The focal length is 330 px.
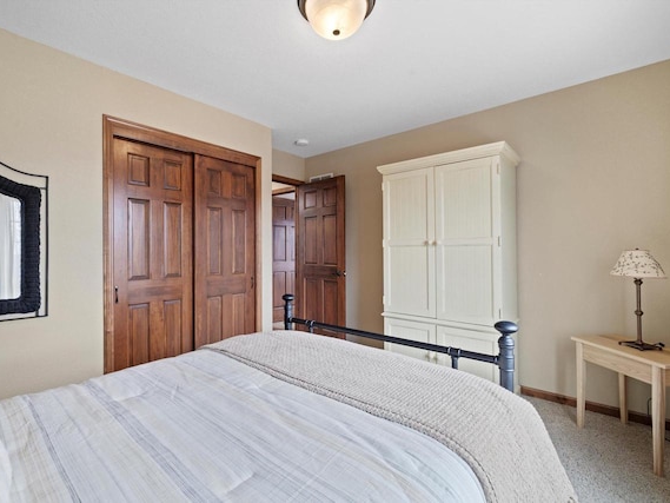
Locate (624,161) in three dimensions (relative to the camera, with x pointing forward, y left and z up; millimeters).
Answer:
(2495, -2128, 660)

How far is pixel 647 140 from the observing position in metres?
2.42

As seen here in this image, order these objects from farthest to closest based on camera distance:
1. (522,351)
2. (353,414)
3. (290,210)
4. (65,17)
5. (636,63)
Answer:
(290,210)
(522,351)
(636,63)
(65,17)
(353,414)

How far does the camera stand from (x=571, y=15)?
1.89 m

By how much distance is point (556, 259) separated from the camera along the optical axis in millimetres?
2774

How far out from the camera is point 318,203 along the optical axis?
4.15 meters

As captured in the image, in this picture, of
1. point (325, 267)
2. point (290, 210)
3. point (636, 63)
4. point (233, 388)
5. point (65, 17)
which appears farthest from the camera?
point (290, 210)

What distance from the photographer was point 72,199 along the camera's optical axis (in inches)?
84.6

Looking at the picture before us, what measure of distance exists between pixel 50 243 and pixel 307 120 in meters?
2.35

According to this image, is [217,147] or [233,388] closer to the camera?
[233,388]

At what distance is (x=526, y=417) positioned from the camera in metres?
1.15

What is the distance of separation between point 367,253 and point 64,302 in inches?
112

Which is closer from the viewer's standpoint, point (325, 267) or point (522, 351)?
point (522, 351)

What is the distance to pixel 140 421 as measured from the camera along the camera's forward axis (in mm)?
1038

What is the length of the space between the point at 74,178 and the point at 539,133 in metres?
3.56

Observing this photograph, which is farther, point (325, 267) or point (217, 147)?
point (325, 267)

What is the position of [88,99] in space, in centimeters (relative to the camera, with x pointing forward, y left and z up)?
(224, 170, 105)

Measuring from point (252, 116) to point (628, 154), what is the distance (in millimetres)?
3087

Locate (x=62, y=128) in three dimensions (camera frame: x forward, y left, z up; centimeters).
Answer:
(212, 178, 80)

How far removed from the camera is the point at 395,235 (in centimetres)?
317

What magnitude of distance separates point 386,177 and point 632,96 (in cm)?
188

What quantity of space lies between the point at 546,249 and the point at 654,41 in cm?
149

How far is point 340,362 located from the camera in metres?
1.51
